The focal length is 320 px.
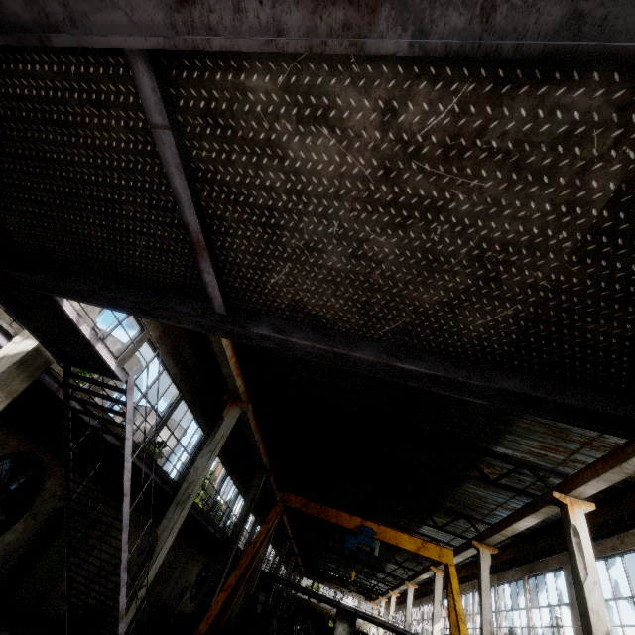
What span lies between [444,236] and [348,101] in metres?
0.84

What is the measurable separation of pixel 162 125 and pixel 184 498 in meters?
12.0

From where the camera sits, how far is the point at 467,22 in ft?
3.63

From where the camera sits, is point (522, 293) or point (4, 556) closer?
point (522, 293)

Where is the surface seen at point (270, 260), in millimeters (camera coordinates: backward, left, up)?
(-2291, 340, 412)

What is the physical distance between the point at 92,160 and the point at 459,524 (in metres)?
25.4

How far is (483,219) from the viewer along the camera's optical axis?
1647 mm

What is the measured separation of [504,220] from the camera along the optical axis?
1619mm

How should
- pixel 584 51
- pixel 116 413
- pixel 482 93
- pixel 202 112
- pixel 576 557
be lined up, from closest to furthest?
pixel 584 51
pixel 482 93
pixel 202 112
pixel 116 413
pixel 576 557

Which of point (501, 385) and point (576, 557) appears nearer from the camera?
point (501, 385)

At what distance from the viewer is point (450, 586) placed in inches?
585

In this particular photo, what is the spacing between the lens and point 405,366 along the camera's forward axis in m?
2.37

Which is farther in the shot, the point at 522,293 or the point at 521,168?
the point at 522,293

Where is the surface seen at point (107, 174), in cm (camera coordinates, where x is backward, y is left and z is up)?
(-220, 145, 99)

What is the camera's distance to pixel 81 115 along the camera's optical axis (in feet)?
6.39

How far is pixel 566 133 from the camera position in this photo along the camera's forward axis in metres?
1.31

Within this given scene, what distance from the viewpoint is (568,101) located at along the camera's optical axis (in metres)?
1.25

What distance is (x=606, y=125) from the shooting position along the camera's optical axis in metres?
1.26

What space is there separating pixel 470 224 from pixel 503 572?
26.3 m

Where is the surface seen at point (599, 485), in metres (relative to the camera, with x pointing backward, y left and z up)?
(-9.58, -8.52, -5.07)

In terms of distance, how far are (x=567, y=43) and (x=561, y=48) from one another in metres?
0.03

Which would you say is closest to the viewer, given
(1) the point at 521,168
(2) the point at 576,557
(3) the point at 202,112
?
(1) the point at 521,168

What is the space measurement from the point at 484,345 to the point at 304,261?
1.40 meters
